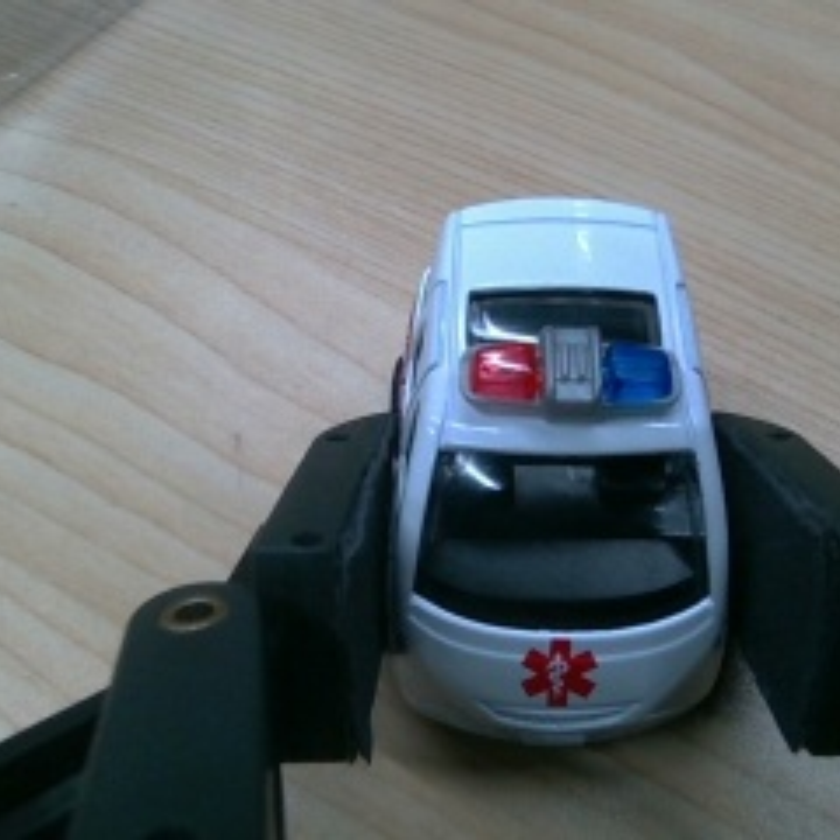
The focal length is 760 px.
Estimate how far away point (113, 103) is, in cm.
16.5
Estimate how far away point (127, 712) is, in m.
0.055
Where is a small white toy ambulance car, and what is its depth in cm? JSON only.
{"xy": [558, 519], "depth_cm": 8.0}
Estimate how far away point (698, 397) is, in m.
0.083
